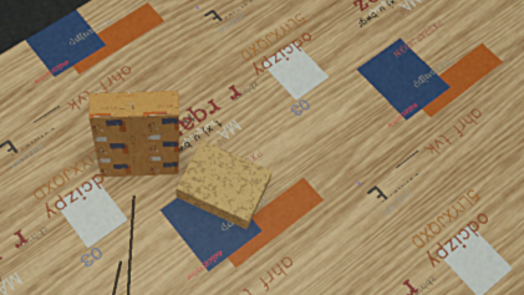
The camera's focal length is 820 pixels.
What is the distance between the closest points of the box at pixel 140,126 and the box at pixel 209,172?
0.3in
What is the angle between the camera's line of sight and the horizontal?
65°
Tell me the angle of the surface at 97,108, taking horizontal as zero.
0°
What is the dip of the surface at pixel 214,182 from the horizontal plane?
0°
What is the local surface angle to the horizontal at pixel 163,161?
90°
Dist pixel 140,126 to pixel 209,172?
4.7in
